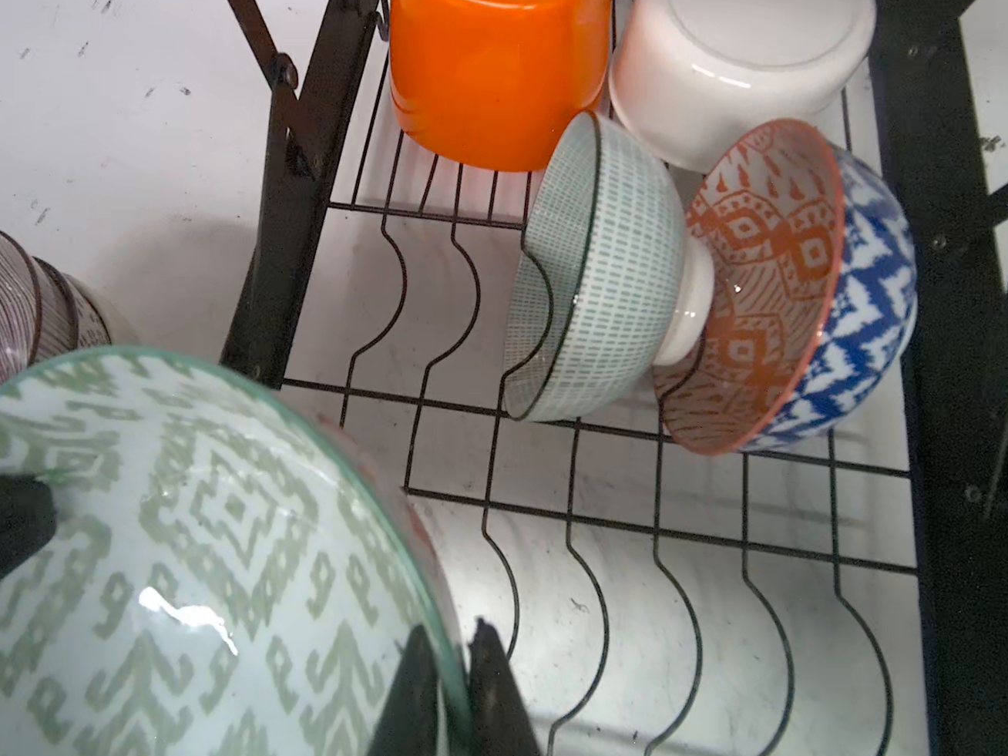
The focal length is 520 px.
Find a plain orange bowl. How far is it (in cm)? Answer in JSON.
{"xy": [499, 2], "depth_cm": 20.1}
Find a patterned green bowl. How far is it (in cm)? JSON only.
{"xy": [166, 677], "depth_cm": 13.1}
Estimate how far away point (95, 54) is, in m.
0.34
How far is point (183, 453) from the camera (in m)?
0.12
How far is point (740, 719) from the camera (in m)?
0.21
